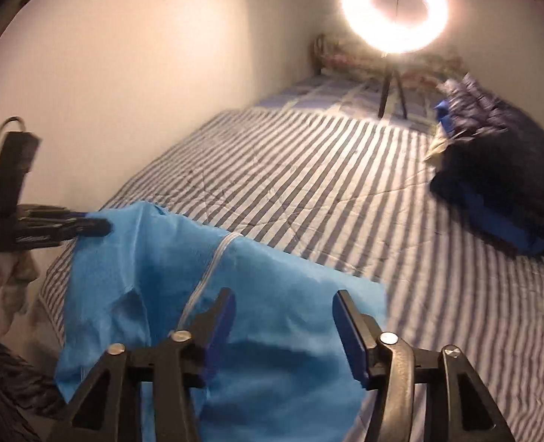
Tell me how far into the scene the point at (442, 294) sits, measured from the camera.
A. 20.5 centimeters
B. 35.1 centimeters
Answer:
A
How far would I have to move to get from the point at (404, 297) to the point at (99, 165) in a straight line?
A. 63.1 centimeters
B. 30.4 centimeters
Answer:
A
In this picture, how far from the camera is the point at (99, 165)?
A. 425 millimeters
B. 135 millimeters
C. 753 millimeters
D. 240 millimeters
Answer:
A
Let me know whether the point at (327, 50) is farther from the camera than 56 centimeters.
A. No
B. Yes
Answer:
B
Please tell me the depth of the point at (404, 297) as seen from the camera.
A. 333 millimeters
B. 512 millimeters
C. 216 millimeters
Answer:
C
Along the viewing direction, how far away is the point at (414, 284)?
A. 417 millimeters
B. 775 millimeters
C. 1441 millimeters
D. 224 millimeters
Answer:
D
